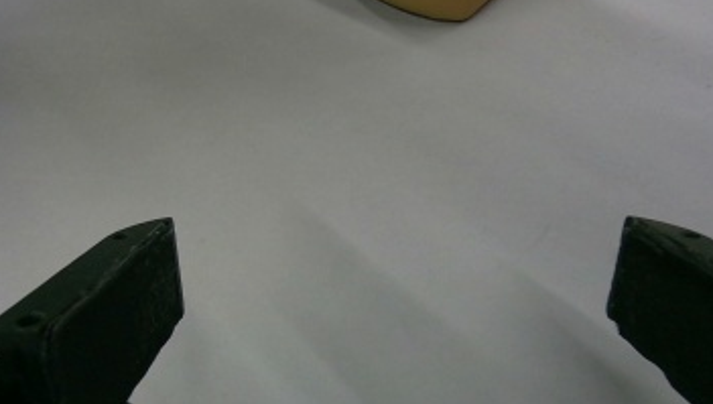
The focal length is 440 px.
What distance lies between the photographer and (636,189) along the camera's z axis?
131 mm

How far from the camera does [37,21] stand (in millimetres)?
236

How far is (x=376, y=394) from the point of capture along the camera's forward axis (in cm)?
11.2

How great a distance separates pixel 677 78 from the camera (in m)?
0.151

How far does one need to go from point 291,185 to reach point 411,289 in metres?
0.055

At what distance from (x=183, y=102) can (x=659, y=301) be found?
0.173 metres

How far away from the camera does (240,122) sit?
0.171m

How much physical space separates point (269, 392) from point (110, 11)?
21.7 cm

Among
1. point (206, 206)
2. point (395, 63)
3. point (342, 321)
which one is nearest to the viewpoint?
point (342, 321)

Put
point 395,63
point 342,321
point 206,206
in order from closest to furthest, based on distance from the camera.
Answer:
point 342,321
point 206,206
point 395,63

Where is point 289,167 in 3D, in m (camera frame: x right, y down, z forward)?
(-0.024, -0.012, 0.155)

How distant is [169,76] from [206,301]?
0.111 meters

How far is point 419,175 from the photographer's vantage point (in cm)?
14.6

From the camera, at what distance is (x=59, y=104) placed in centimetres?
19.4

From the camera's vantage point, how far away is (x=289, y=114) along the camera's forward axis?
0.554ft

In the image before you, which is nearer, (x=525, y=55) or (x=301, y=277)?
(x=301, y=277)

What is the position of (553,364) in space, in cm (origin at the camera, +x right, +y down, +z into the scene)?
(4.9, 4.0, 11.0)

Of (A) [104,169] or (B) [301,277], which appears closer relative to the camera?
(B) [301,277]

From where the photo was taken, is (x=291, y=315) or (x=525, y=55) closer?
(x=291, y=315)

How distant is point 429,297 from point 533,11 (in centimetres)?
13.0

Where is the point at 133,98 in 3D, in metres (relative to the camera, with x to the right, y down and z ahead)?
(-0.096, -0.045, 0.188)

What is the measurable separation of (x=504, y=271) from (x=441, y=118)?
2.35 inches

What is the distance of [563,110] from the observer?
0.495ft
